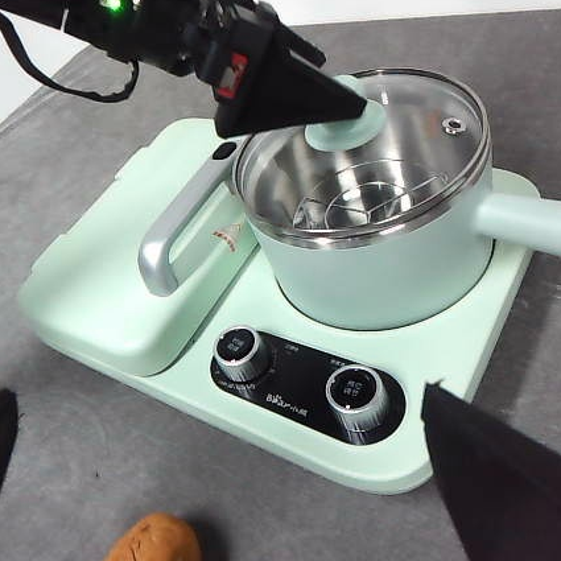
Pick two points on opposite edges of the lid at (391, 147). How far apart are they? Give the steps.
True size ≈ 15.0 cm
Opposite edges: (259, 227), (476, 97)
Size in the image = √((476 - 259)² + (227 - 97)²) = 253 px
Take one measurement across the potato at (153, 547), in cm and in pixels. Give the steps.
True size ≈ 5.2 cm
Opposite edges: (112, 547), (198, 547)
Size in the image = 198 - 112 = 86 px
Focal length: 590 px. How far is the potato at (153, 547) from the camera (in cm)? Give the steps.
Depth = focal length × true size / size in the image = 590 × 5.2 / 86 = 35.7 cm
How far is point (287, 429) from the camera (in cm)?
36.1
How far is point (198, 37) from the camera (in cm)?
31.1
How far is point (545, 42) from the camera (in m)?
0.606
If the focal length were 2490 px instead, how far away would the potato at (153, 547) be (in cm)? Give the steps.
Depth = focal length × true size / size in the image = 2490 × 5.2 / 86 = 150.6 cm
